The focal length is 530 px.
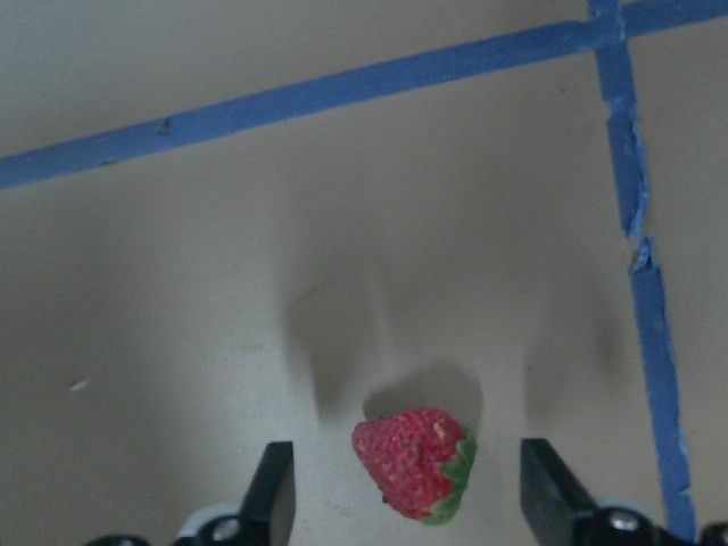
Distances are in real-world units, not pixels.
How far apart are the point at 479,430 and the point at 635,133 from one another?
0.343 feet

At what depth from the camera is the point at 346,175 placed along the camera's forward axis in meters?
0.165

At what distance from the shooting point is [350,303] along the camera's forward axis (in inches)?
6.69

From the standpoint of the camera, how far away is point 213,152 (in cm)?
16.7

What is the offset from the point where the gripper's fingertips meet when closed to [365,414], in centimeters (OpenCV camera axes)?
(-1.2, -1.2, 1.4)

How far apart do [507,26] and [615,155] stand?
51 millimetres

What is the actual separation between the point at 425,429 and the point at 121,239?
0.115 metres

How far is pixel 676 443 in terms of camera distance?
17.0 centimetres

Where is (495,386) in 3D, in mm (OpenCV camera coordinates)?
(42, 36, 171)

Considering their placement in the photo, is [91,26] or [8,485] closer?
[91,26]

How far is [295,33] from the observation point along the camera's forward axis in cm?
16.1

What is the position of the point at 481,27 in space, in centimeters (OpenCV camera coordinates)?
(3.5, -7.4, 15.8)

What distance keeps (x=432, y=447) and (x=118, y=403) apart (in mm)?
106

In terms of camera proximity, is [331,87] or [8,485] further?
[8,485]

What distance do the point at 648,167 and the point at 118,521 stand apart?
0.211 m

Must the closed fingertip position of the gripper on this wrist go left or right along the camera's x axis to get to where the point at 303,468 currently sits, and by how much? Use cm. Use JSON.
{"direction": "left", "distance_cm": 3.3}

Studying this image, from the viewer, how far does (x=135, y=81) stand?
0.543ft

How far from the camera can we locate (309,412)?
0.175m

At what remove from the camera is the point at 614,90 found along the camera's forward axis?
0.158 meters

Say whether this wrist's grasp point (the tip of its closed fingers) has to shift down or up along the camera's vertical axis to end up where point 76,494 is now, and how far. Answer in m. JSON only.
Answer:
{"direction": "down", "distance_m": 0.019}

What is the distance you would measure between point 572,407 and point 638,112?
0.308 ft

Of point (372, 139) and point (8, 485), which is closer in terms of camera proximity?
point (372, 139)

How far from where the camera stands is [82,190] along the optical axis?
0.171 meters

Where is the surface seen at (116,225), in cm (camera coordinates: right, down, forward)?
(-8.1, -1.6, 17.1)

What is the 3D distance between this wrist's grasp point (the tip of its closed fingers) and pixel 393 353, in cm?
3.4
